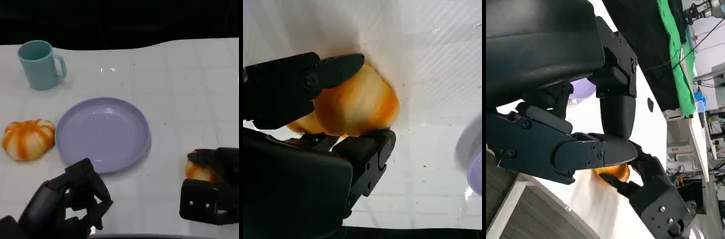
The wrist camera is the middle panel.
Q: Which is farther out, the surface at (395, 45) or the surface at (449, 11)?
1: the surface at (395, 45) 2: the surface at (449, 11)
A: 1: the surface at (395, 45)
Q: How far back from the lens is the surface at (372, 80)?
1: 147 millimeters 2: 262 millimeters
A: 1: 147 millimeters
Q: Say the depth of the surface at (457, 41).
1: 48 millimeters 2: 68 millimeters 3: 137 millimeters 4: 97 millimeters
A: 3: 137 millimeters
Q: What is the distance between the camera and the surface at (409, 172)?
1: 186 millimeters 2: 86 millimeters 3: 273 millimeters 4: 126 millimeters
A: 3: 273 millimeters
